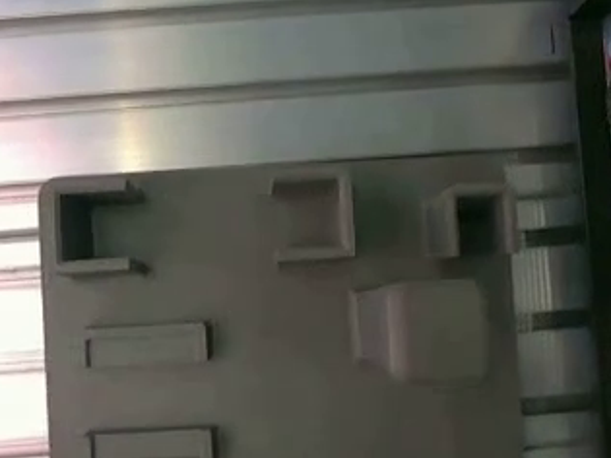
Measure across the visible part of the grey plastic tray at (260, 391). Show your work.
Real span ~ 21.6 cm
Opposite edges: (48, 408), (518, 380)
Span in the image = sqrt((518 - 48)**2 + (408 - 380)**2) = 471 px
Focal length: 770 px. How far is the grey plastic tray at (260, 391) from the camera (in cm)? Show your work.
Distance from the camera = focal length * real span / span in the image = 770 * 21.6 / 471 = 35.3 cm
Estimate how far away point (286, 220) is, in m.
0.354
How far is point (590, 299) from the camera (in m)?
0.352
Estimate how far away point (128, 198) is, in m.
0.344
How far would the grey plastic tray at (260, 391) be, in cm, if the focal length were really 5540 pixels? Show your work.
Distance from the camera = focal length * real span / span in the image = 5540 * 21.6 / 471 = 254.1 cm
